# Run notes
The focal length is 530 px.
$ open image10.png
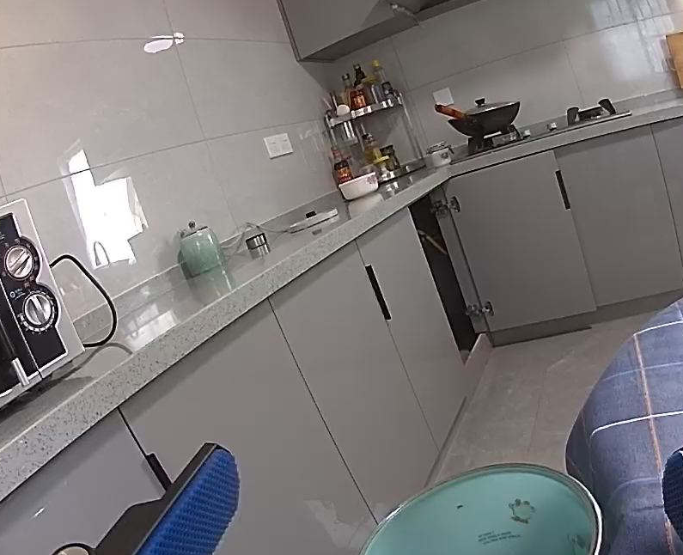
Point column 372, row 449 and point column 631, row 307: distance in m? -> 1.3m.
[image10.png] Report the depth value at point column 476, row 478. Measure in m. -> 0.5m.
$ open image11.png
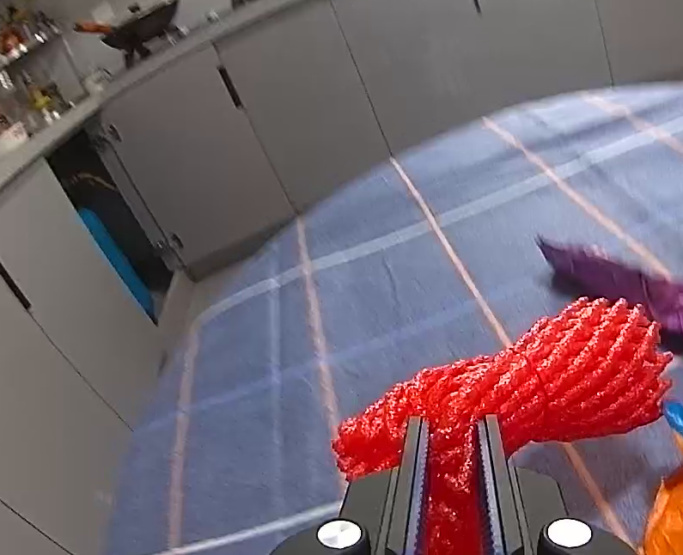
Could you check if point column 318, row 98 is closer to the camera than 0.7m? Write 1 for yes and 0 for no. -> 0
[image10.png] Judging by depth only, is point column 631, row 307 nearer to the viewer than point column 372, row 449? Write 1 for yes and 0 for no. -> 0
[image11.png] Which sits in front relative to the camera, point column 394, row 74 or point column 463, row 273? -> Point column 463, row 273.
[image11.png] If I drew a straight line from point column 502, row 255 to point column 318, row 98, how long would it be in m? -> 1.5m.
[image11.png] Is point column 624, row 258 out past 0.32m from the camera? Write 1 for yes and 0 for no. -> 0
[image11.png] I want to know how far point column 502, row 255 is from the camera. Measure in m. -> 0.3m.
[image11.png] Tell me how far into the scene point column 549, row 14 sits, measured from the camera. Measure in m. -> 1.5m.
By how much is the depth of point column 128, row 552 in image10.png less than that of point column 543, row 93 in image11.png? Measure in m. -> 1.6m.
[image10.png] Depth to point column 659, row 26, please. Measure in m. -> 1.9m.
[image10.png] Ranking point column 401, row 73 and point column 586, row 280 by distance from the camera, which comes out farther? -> Point column 401, row 73.
